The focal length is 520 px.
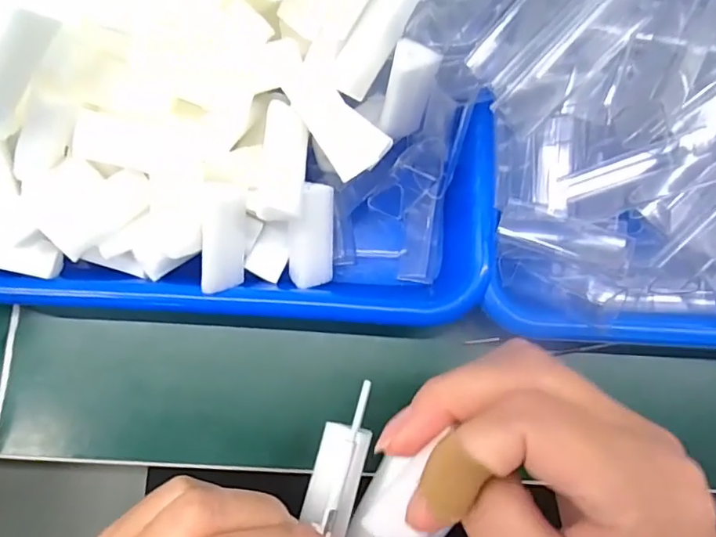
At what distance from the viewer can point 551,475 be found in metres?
0.139

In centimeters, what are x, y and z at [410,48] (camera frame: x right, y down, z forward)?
(2.0, -8.6, 20.2)

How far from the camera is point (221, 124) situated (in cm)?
21.4

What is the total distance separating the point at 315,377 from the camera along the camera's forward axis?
0.250m

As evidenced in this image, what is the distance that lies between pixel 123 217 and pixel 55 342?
0.084m

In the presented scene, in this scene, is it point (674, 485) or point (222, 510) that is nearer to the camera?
point (674, 485)

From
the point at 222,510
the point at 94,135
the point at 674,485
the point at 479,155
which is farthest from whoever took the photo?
the point at 479,155

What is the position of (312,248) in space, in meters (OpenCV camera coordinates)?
(-0.020, -0.009, 0.230)

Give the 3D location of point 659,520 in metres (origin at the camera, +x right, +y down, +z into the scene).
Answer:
(0.076, 0.064, 0.132)

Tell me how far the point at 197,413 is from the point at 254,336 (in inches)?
1.79

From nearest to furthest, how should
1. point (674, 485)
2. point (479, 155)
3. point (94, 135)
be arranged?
1. point (674, 485)
2. point (94, 135)
3. point (479, 155)

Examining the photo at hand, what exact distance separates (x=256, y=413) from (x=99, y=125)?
0.144 metres

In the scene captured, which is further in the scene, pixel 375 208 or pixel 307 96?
pixel 375 208

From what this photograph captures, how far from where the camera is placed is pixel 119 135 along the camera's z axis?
20.6 centimetres

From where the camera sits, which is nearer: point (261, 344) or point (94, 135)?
point (94, 135)

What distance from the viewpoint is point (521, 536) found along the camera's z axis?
0.490 ft

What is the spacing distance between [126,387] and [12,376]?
5.6 centimetres

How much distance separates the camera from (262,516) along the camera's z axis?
17.2cm

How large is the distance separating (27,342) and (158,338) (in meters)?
0.066

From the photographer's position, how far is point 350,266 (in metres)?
0.257

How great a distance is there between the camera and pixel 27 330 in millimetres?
259

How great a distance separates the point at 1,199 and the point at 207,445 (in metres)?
0.143

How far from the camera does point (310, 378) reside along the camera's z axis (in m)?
0.250
